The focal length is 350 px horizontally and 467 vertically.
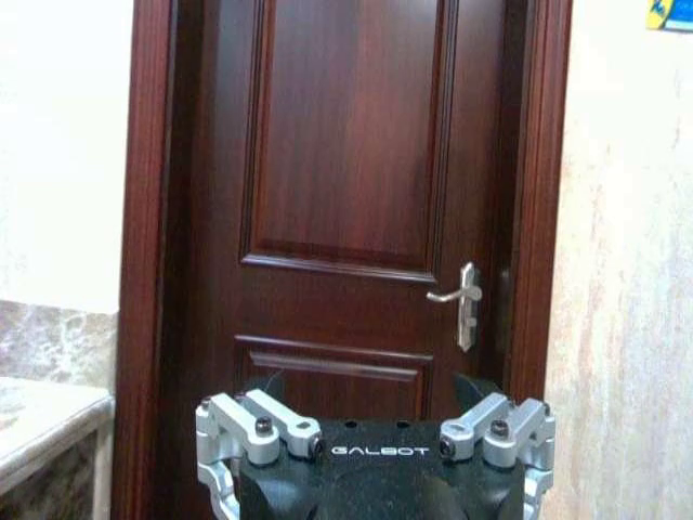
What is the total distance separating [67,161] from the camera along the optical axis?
68.5 centimetres

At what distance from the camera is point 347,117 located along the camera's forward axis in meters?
0.783

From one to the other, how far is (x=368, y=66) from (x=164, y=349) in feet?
2.040

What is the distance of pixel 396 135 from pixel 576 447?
1.980 ft

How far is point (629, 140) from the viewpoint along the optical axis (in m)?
0.692

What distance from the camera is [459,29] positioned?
0.780m

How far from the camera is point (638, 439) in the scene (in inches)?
27.46

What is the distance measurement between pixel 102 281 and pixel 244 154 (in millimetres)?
338

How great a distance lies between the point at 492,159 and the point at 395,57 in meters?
0.273

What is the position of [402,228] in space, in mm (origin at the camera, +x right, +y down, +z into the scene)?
(113, -60, 785)

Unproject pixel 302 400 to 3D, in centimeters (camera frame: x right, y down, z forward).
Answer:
(-10.9, 22.8, 78.7)

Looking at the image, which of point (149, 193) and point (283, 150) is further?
point (283, 150)

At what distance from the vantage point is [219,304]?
78.0 cm

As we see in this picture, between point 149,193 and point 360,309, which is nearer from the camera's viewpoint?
point 149,193

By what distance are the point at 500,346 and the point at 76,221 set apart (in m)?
0.862

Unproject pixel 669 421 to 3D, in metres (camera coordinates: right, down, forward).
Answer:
(0.630, 0.235, 0.698)

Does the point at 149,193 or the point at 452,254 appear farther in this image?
the point at 452,254

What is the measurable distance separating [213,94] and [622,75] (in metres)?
0.840

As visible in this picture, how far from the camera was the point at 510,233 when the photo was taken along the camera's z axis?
0.713 m

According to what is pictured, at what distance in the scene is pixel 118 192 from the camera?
0.687 m

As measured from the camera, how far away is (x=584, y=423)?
0.696 m
